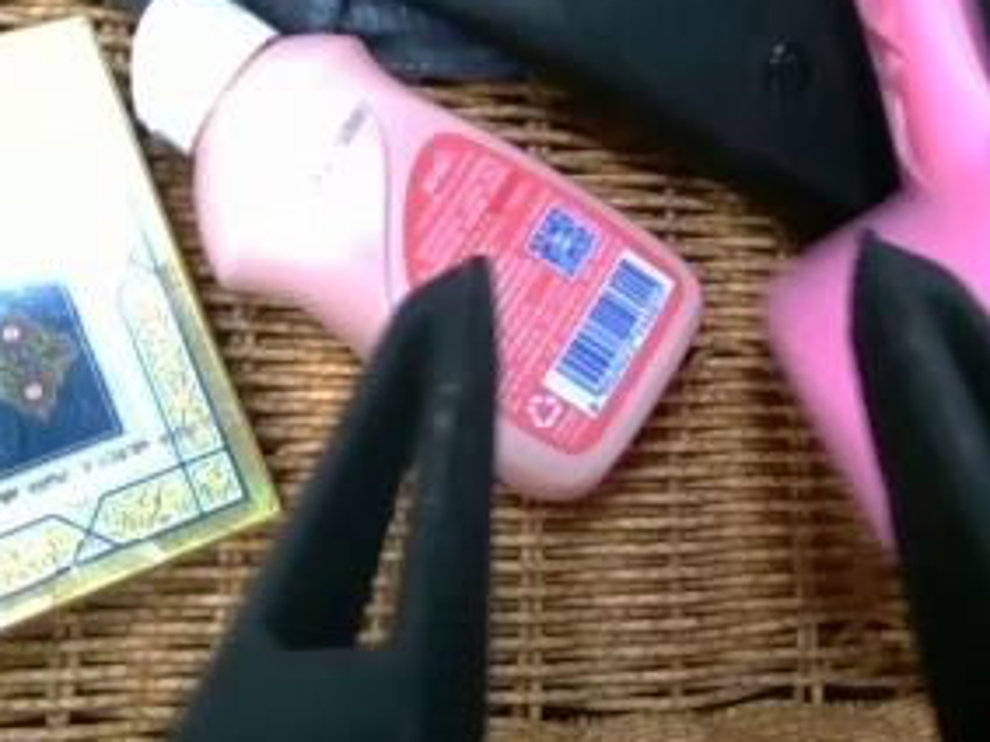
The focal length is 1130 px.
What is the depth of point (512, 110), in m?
0.240
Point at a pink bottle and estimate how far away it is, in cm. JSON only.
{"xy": [365, 190], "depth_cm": 19.9}
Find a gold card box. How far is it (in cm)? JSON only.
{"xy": [47, 449], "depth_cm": 19.0}
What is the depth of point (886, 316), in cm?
10.5
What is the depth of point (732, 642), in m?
0.241
